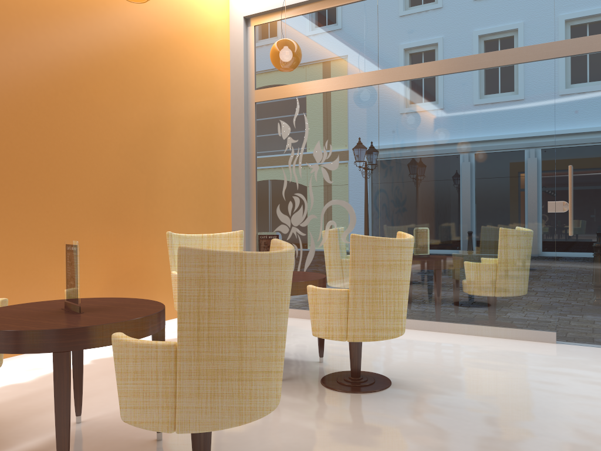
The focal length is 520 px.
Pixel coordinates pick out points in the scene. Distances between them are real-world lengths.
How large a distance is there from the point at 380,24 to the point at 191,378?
4.55 m

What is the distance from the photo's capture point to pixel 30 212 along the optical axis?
158 inches

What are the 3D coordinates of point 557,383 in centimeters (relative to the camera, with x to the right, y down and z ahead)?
(171, 105, 347)

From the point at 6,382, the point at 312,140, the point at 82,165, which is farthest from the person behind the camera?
the point at 312,140

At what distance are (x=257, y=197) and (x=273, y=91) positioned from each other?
1.23 m

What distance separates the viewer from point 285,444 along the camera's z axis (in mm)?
2559

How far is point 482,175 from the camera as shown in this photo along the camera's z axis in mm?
4867

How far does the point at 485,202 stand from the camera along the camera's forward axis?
4.86m

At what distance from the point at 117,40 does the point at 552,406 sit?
452cm

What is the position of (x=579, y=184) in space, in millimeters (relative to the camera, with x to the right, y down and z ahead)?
(2396, -355, 4468)

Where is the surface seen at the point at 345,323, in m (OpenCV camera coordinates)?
(0.28, 0.61, 3.20)

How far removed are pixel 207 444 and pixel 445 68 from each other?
4152 millimetres

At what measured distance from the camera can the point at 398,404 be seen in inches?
122

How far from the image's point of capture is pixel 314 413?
9.75ft

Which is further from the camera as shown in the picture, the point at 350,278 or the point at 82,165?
the point at 82,165

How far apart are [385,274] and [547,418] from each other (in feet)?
3.85

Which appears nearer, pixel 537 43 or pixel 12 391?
pixel 12 391

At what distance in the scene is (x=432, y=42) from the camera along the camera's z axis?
509cm

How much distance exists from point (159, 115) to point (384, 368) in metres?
3.26

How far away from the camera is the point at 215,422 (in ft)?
6.09

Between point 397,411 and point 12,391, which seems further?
point 12,391

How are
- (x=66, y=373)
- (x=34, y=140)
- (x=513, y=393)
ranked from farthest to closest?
1. (x=34, y=140)
2. (x=513, y=393)
3. (x=66, y=373)

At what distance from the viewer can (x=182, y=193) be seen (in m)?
5.49
